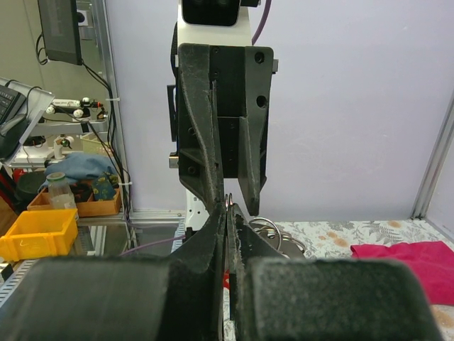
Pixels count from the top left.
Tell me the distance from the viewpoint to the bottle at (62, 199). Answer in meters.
0.792 m

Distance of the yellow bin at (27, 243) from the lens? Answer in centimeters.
67.8 cm

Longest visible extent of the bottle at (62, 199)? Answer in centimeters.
10.2 cm

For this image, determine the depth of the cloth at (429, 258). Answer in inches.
28.5 in

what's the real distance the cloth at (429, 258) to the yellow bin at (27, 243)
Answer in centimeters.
103.0 cm

